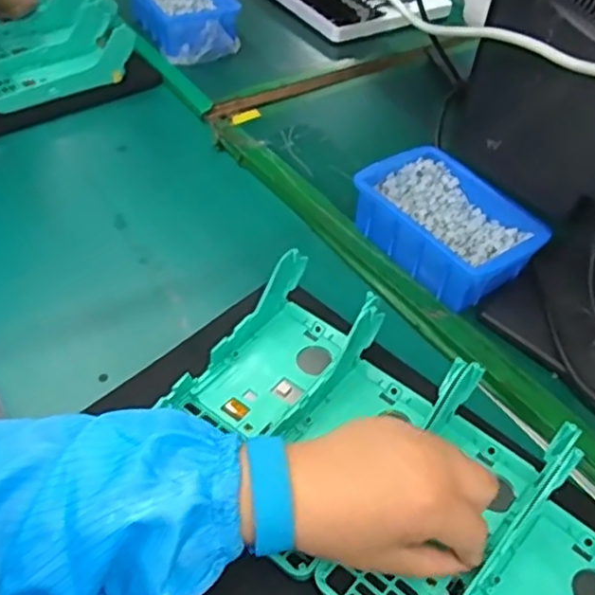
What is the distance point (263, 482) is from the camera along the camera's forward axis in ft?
1.102

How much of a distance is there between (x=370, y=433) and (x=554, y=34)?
1.022ft

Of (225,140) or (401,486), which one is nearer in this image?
(401,486)

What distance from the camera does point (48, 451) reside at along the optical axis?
0.338 meters

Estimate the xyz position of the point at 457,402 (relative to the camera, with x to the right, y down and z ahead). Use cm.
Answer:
(10.8, 7.1, 42.9)

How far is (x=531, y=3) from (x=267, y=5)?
0.573 metres

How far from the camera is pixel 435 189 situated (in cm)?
55.9

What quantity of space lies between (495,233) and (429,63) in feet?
1.232

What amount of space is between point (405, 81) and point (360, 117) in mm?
88

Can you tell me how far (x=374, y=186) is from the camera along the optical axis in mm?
552

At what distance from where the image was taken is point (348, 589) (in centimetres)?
36.3

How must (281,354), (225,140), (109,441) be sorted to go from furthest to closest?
(225,140)
(281,354)
(109,441)

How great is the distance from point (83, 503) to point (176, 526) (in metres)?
0.051

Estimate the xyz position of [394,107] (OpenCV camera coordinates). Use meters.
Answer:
(0.121, -0.235, 0.791)

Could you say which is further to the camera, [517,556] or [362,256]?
[362,256]

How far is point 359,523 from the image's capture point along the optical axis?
1.040 feet

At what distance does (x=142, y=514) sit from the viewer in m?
0.305

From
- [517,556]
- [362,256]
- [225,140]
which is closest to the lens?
[517,556]

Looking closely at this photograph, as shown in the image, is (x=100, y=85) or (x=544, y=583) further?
(x=100, y=85)

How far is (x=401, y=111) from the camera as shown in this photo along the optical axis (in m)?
0.796

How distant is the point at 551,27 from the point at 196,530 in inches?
15.87

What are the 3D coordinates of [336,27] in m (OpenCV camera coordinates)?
(0.051, -0.347, 0.826)

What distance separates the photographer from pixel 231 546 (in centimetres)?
32.5
